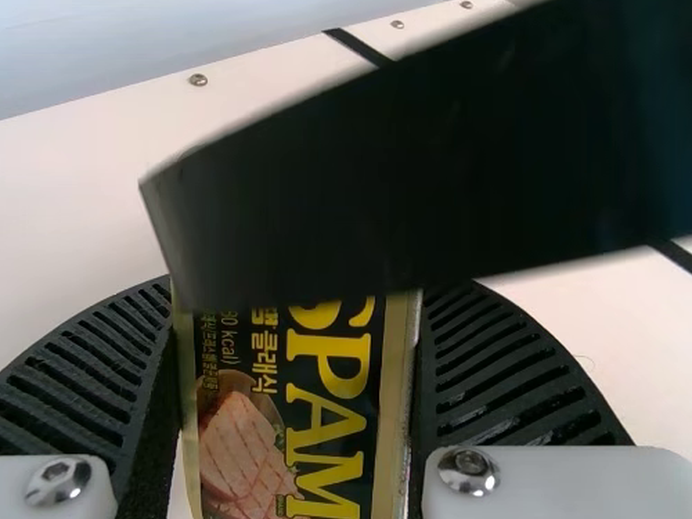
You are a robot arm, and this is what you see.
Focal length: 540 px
Who's farther from the camera here, the spot at pixel (85,291) or the spot at pixel (330,494)?
spot at pixel (85,291)

Check which of the spot at pixel (72,379) and the spot at pixel (457,476) is farther from the camera.
spot at pixel (72,379)

How far away does the spot at pixel (65,461) sit from the point where this was shot, in cm?
6.9

Along the viewing direction, how far away is the spot at pixel (458,496), in cm?
6.4

Is the gap between the camera and the spot at pixel (2,403) smaller than 5cm? (Y/N)
N.

Estimate, in the real 3D scene, the distance from the spot at pixel (2,403) to the spot at pixel (458,496). Report lengths in cm.
7.2

How far do you reckon the spot at pixel (72,379) is from the spot at pixel (330,494), in cm?
5.6

